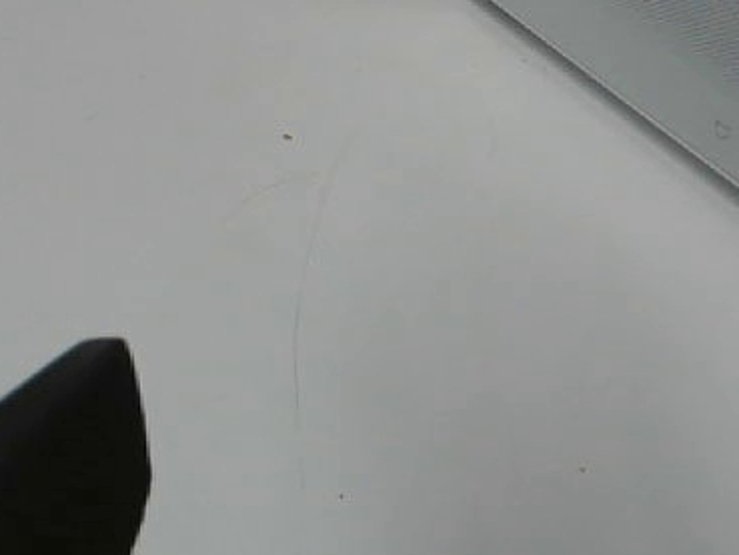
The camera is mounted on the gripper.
1. the depth at the spot at column 377, row 409? I need it in cm. A rough figure will do.
approximately 41 cm
2. From this vantage point, how far off is the spot at column 611, row 137? I need it in cm. A rough figure will do.
approximately 47 cm
3. Measure the straight-line distance from the spot at column 639, row 157 to the spot at column 709, row 185. I need it in cm. A rough figure will do.
approximately 4 cm
4. distance from the spot at column 721, row 201 to the spot at column 377, row 409? I need it in cm. A rough figure will do.
approximately 19 cm
5. How far off is the spot at column 639, row 157 from whoever took this picture? I need it in cm. A rough figure will do.
approximately 47 cm
6. What's the depth of the spot at column 627, row 449 in this frame? I need it in cm. A rough figure will do.
approximately 39 cm
7. How far away does the spot at column 721, row 201 sit from the point where this was shot? I need it in cm. A rough figure will do.
approximately 45 cm
